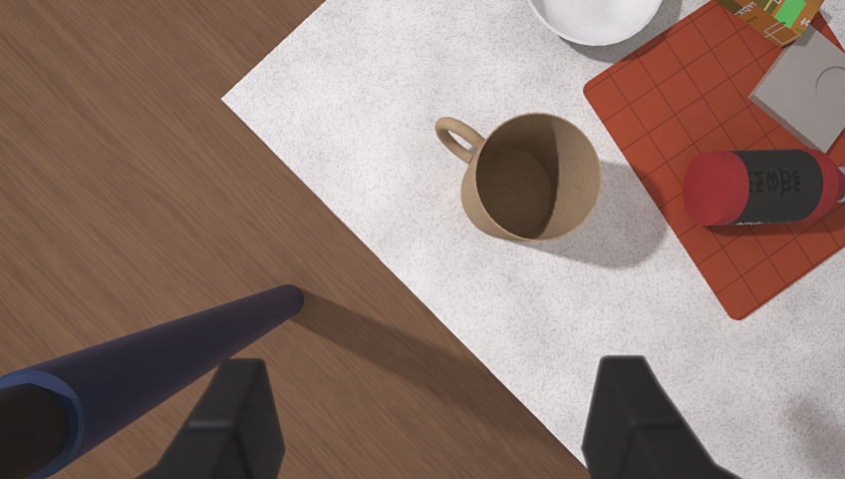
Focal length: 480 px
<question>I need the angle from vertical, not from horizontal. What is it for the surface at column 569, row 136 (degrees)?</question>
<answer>1</answer>
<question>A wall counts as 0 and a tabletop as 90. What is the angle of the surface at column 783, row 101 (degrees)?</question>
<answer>90</answer>
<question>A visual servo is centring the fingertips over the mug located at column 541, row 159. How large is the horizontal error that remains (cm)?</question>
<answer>12.3</answer>
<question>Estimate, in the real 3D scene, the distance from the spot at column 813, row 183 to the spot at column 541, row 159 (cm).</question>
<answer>21.2</answer>
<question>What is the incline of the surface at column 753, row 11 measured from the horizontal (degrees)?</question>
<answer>90</answer>
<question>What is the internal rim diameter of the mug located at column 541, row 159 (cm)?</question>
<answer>8.9</answer>
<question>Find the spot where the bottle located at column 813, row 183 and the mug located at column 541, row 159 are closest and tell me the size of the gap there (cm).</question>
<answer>11.8</answer>
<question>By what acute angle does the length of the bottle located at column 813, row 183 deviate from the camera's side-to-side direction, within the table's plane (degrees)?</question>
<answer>2</answer>
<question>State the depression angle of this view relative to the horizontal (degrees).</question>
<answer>86</answer>
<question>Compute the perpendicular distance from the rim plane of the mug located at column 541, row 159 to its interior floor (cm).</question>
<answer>9.5</answer>
